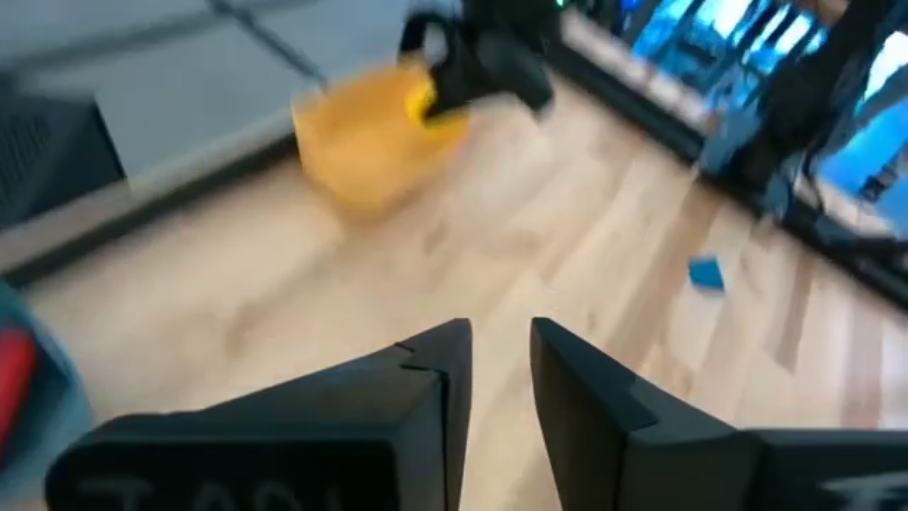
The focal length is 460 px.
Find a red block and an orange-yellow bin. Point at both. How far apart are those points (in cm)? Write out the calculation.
Red block: at (17, 345), depth ≈ 24.5 cm
Orange-yellow bin: at (373, 151), depth ≈ 45.0 cm
Gap across the image ≈ 21.7 cm
Depth gap = 45.0 − 24.5 = 20.5 cm
Straight-line distance = √(gap across the image² + depth gap²) = √(21.7² + 20.5²) = 29.9 cm
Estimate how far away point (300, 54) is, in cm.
186.7
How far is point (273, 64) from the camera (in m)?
1.783
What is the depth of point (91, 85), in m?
1.471
